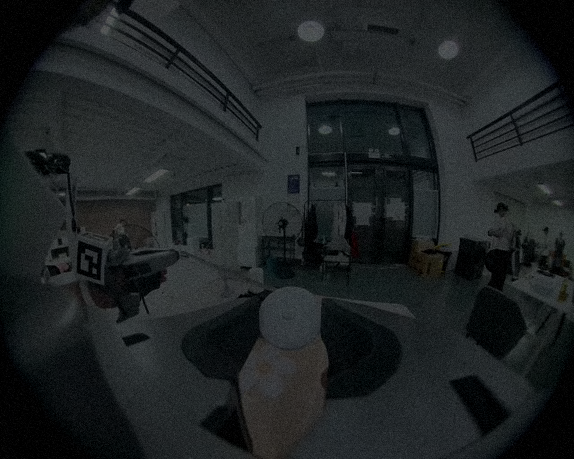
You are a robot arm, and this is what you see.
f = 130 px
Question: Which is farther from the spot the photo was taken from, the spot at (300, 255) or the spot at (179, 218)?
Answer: the spot at (179, 218)

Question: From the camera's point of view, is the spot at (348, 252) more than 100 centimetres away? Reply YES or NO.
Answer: YES

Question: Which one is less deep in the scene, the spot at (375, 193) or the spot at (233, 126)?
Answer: the spot at (233, 126)

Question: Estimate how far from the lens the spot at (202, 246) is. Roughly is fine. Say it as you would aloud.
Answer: four hundred twenty-three centimetres

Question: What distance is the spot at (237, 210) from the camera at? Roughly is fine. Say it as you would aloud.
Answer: three hundred eight centimetres

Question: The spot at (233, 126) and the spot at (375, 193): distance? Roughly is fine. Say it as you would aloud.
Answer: three hundred twenty-nine centimetres

